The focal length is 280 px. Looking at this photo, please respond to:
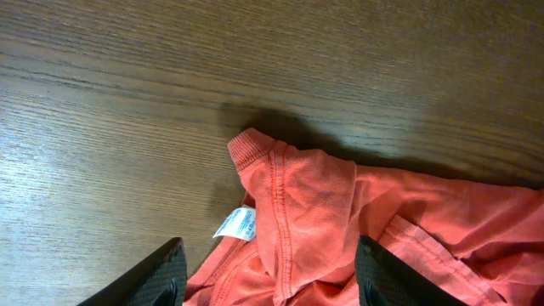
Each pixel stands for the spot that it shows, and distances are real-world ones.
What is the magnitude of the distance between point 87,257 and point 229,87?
0.18 metres

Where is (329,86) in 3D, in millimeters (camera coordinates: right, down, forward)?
(35, -42, 173)

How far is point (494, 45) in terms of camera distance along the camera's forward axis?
17.2 centimetres

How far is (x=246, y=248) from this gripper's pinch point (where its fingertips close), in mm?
131

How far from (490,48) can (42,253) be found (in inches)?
13.79

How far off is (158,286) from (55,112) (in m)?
0.14

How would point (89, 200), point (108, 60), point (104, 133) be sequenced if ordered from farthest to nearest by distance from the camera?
point (89, 200)
point (104, 133)
point (108, 60)

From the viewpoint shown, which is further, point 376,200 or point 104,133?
point 376,200

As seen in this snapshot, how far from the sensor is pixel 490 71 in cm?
18.0

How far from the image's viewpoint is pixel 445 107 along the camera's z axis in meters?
0.19

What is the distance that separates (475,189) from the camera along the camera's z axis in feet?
0.72

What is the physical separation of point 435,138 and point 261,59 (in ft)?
0.46

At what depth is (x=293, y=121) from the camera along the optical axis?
18.1 centimetres

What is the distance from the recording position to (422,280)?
6.4 centimetres

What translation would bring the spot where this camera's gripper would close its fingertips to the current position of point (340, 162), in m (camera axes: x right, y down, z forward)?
(0.045, -0.028, 0.085)

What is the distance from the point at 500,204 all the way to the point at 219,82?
0.24 m

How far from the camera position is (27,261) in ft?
0.71

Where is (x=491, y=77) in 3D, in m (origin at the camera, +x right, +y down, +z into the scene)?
(0.146, -0.051, 0.182)

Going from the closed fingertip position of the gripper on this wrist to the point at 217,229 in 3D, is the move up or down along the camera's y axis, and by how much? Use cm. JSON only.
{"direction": "down", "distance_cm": 2.7}

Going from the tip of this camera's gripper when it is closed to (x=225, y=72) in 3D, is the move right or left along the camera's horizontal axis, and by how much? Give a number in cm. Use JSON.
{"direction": "left", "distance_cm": 2.7}

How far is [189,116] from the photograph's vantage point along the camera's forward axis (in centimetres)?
17.2

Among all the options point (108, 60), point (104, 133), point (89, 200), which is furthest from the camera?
point (89, 200)

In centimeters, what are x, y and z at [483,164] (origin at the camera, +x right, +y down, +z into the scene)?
(16.9, 0.9, 22.0)

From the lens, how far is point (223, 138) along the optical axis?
0.18 meters

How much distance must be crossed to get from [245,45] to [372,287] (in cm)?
13.3

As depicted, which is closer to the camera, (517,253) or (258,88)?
(258,88)

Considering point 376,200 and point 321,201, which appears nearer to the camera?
point 321,201
